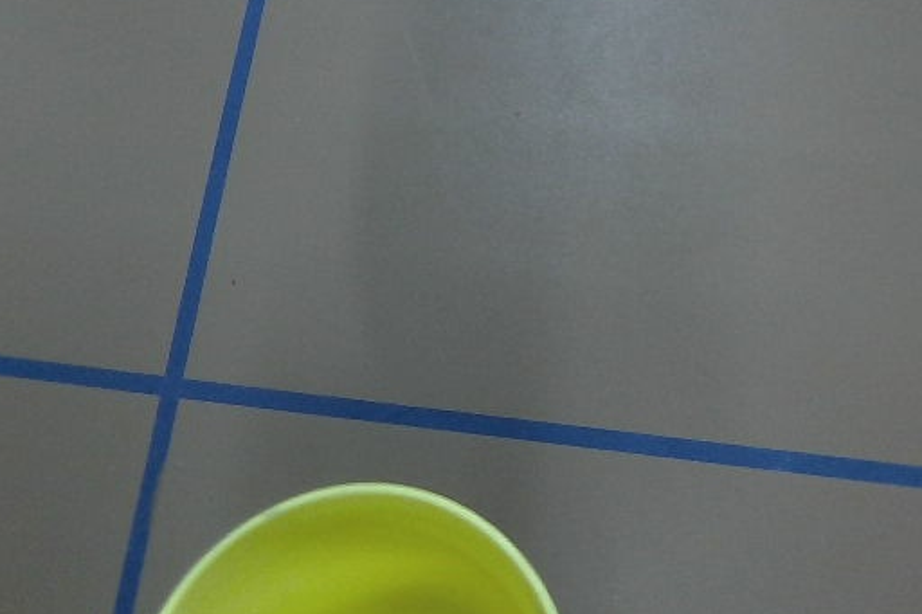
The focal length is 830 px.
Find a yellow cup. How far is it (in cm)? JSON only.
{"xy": [352, 573], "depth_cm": 21.2}
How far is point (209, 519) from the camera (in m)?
0.409
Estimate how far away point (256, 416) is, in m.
0.420
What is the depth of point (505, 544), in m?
0.187
